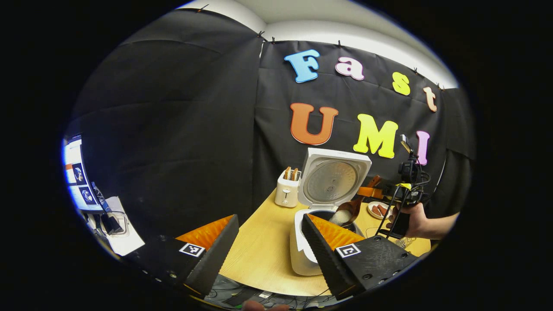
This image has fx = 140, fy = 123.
Can you tell if the spot at (x=180, y=79) is more than 20 centimetres away from the camera? (Y/N)
Y
Figure out whether the spot at (x=306, y=222) or the spot at (x=366, y=88) is nearer the camera.
I'd say the spot at (x=306, y=222).
What margin of depth does the spot at (x=327, y=87) have over the spot at (x=181, y=169) (cm)?
by 21 centimetres
